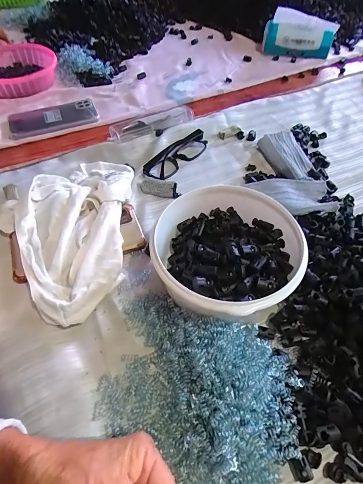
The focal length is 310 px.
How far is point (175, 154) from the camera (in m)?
0.501
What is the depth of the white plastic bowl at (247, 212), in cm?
36.0
